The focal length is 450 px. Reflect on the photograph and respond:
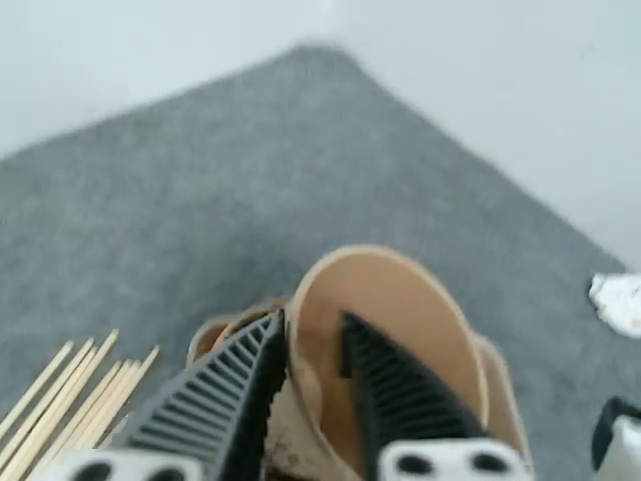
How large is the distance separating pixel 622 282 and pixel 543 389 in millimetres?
155

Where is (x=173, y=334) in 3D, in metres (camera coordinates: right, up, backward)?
(-0.108, -0.076, -0.356)

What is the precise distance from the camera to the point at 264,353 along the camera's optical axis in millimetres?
110

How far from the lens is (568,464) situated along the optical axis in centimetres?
39.2

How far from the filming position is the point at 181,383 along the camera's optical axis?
97mm

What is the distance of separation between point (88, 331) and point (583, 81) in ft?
1.73

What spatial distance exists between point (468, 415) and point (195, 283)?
318mm

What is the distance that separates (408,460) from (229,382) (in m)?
0.04

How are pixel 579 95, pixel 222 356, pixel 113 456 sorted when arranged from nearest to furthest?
pixel 113 456 < pixel 222 356 < pixel 579 95

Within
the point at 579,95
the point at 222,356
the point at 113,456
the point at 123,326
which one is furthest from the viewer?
the point at 579,95

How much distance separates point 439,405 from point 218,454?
0.04 m

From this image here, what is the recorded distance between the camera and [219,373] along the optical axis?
0.335 feet

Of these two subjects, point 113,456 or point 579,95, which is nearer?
point 113,456

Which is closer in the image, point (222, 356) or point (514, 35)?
point (222, 356)

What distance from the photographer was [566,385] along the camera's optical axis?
1.401ft

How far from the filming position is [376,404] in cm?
9.1

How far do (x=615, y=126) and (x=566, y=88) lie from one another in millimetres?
65

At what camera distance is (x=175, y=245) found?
38.7 centimetres

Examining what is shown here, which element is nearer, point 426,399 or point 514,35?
point 426,399

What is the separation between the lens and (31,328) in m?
0.33

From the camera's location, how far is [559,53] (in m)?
0.48

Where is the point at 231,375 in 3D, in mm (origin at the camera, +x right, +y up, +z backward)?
(-18, -30, -99)

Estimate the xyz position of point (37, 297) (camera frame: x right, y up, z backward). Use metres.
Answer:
(-0.205, -0.045, -0.341)
